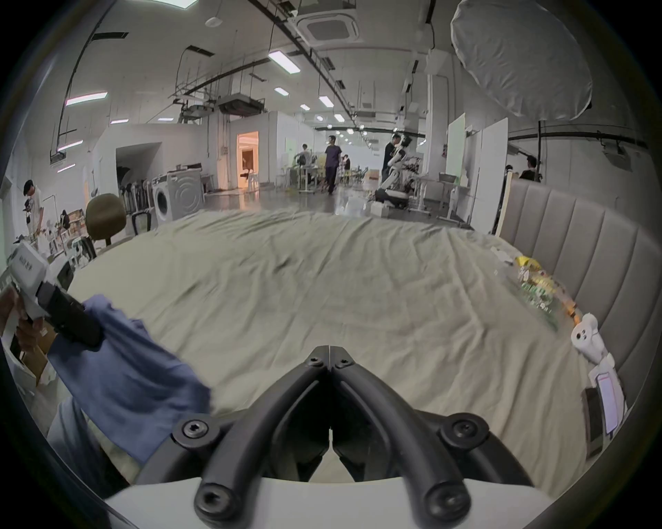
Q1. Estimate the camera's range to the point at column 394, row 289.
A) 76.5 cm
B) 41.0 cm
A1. B) 41.0 cm

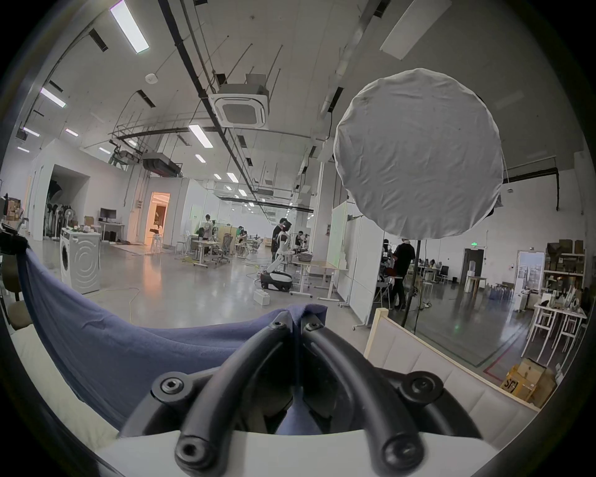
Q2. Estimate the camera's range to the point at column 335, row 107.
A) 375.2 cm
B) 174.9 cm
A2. A) 375.2 cm

